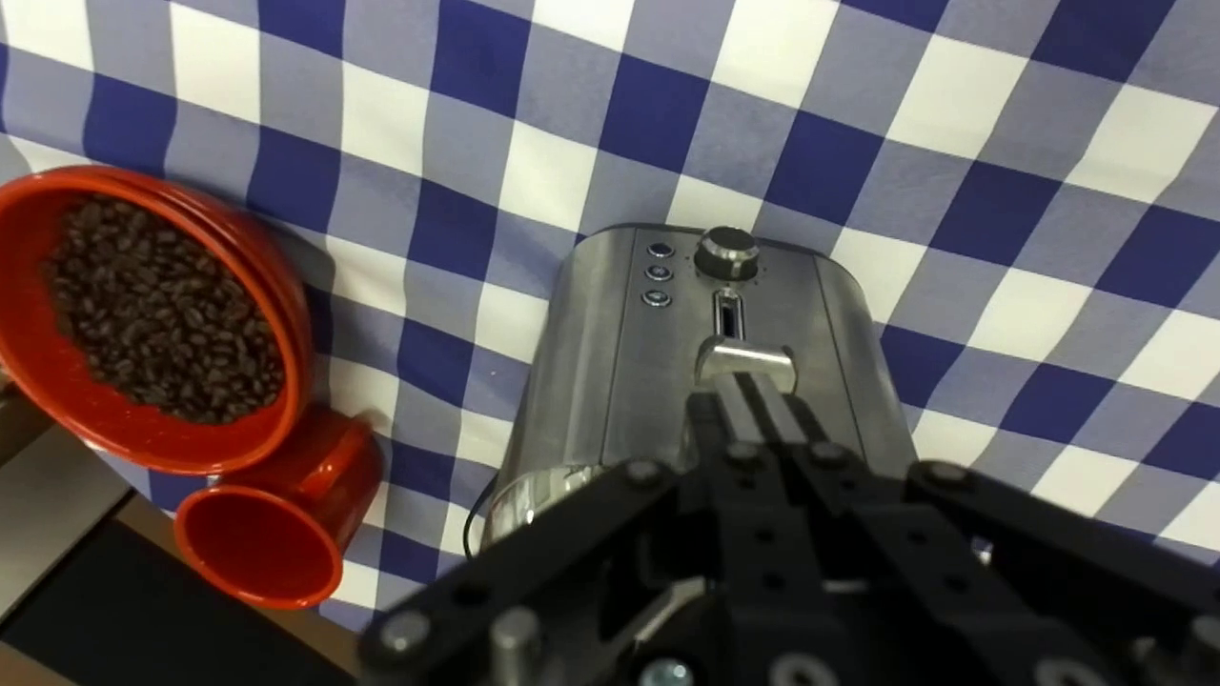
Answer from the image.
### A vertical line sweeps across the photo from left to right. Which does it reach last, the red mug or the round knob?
The round knob.

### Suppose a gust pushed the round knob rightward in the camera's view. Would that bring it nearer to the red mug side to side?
No.

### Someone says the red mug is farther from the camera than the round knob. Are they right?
Yes.

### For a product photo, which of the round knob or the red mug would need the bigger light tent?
The red mug.

